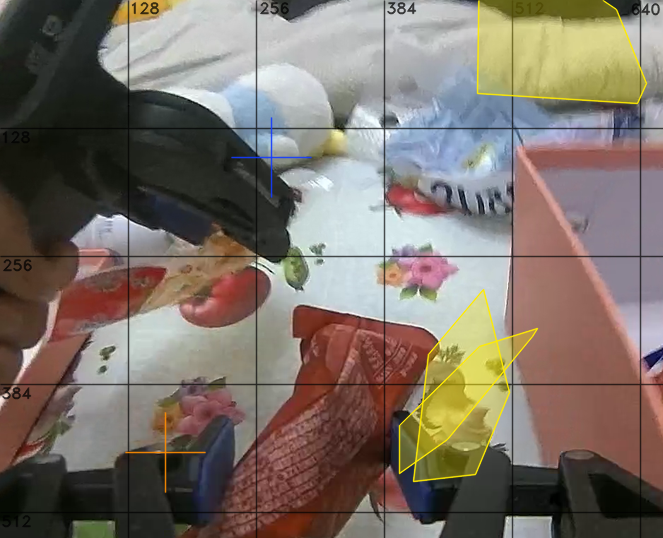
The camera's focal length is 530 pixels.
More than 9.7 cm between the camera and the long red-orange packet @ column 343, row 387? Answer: Yes.
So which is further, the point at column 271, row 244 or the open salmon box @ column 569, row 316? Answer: point at column 271, row 244
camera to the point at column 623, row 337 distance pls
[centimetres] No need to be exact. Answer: 15
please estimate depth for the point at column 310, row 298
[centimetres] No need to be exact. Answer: 37
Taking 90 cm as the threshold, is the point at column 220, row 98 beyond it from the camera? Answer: No.
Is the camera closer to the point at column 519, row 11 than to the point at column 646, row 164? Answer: No.
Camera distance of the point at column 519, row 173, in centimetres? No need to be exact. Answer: 27
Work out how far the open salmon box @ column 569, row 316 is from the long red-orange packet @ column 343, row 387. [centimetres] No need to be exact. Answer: 12
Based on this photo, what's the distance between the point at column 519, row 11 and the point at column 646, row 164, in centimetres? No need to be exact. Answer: 53
